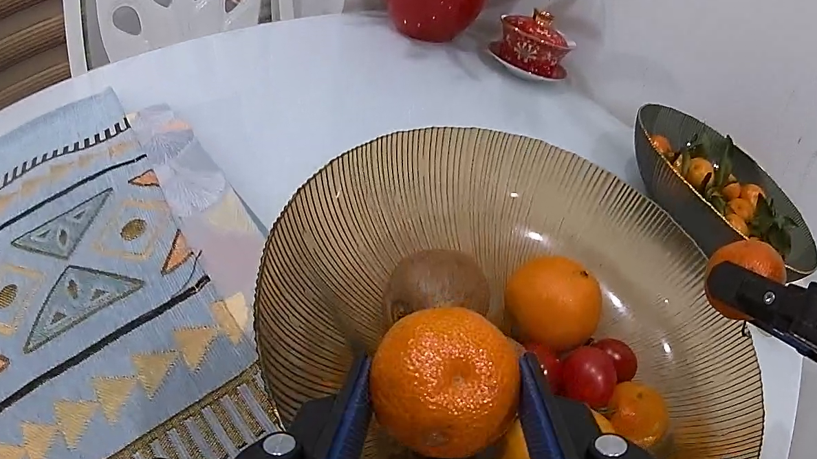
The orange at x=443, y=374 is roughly 0.04 meters across.
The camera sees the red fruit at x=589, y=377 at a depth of 0.19 meters.
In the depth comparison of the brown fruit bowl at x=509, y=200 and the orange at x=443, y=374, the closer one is the orange.
